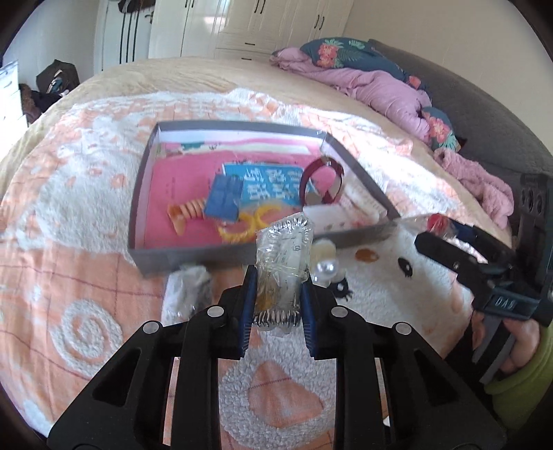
In terms of depth, which comes first from the camera: pixel (291,93) or pixel (224,235)?
pixel (224,235)
Where along the depth axis is pixel (321,326), counting from the camera in inches?
2.8 inches
Pixel (286,162) — depth in inches?
12.5 inches
how far apart pixel (315,164) and pixel (165,203)
[inches]
6.6 inches
How far away from the viewer does pixel (165,203) sit in inches?
8.3 inches
